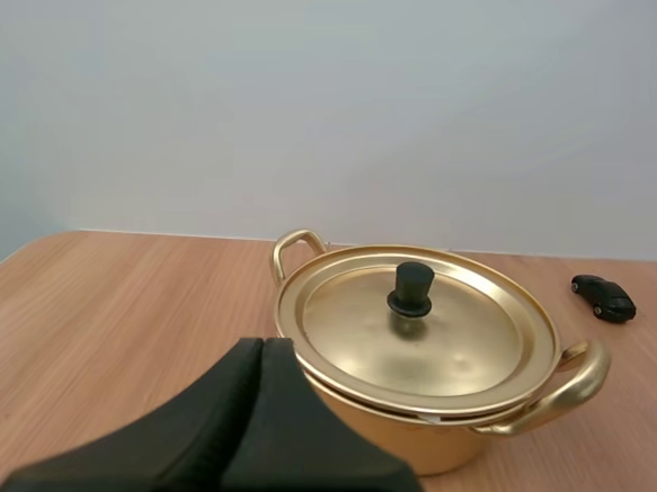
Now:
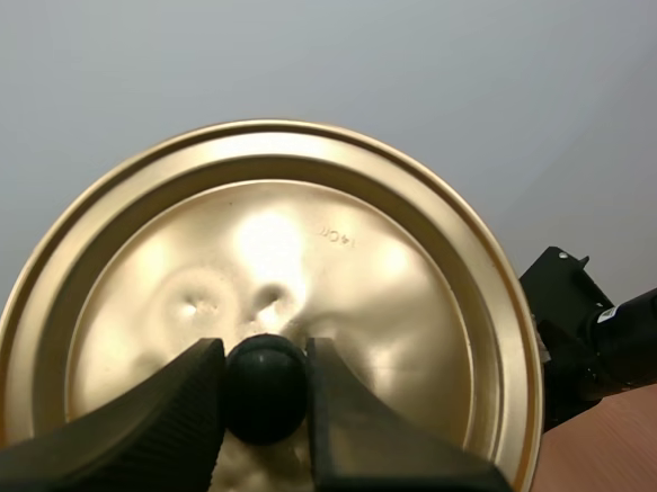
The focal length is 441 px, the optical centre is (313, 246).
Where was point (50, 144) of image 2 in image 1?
out of view
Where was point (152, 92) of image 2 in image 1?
out of view
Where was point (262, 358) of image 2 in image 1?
moved
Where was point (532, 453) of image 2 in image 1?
moved
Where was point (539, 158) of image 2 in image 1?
out of view
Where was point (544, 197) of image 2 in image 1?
out of view
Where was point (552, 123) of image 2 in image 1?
out of view
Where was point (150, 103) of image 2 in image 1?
out of view
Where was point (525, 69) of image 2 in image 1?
out of view
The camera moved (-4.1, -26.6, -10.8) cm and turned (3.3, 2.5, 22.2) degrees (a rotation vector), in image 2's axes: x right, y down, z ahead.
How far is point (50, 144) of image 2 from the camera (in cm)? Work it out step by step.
Same point in image 1: out of view, so can't triangulate
Estimated depth ~ 38.8 cm
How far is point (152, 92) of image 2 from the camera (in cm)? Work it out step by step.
Same point in image 1: out of view, so can't triangulate
Estimated depth ~ 38.4 cm
